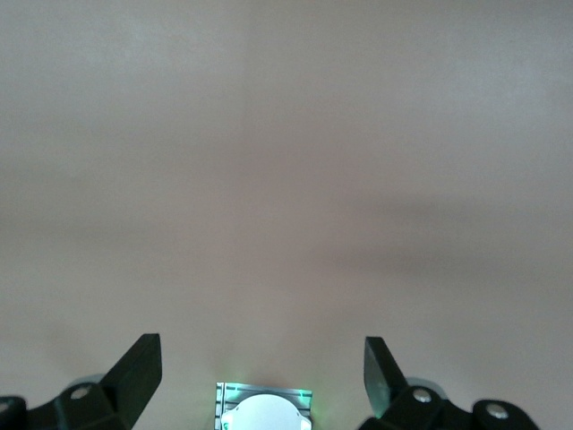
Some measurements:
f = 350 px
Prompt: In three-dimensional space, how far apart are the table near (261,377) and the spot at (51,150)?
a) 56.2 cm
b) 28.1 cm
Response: a

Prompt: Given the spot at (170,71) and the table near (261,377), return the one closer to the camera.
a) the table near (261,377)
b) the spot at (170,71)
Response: b

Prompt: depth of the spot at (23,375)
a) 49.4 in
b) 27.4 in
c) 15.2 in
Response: b

